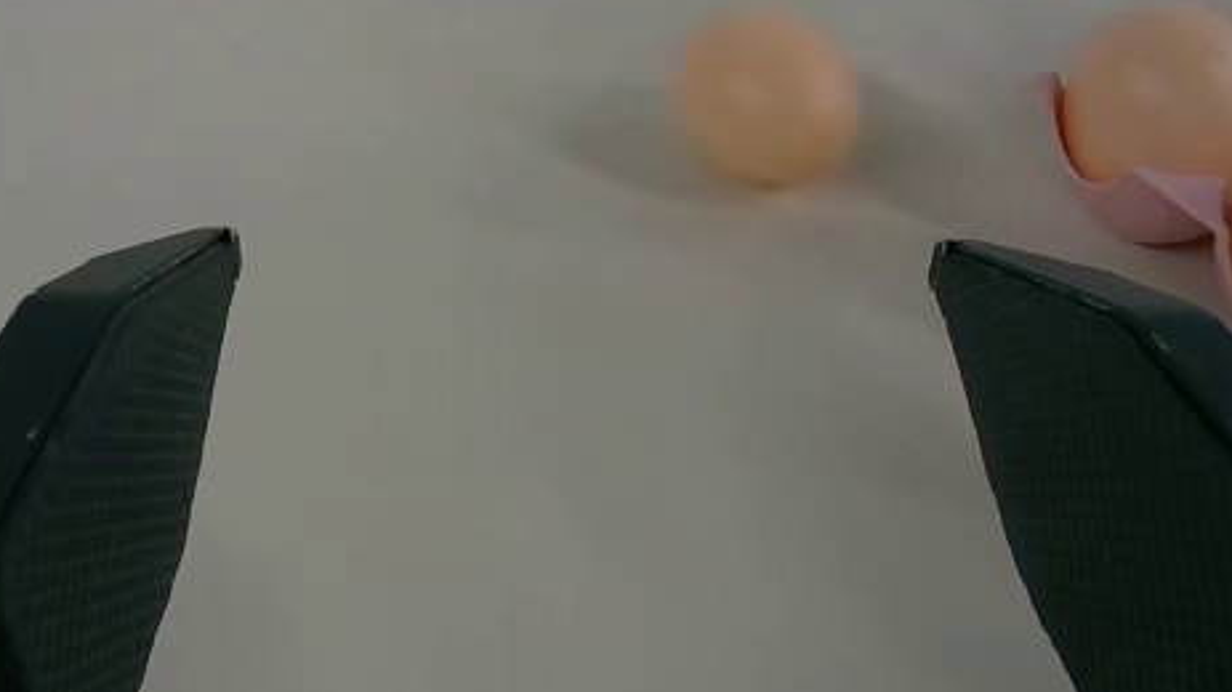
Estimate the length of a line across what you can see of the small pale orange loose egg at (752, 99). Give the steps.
Real span ~ 4.3 cm
Opposite edges: (674, 99), (858, 99)
Span in the image = 858 - 674 = 184 px
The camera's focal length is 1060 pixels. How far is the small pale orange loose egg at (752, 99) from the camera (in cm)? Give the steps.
Depth = focal length * real span / span in the image = 1060 * 4.3 / 184 = 24.8 cm
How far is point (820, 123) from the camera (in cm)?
24.0
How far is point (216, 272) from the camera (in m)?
0.097
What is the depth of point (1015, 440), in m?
0.088
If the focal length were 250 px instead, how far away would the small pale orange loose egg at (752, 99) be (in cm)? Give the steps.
Depth = focal length * real span / span in the image = 250 * 4.3 / 184 = 5.8 cm
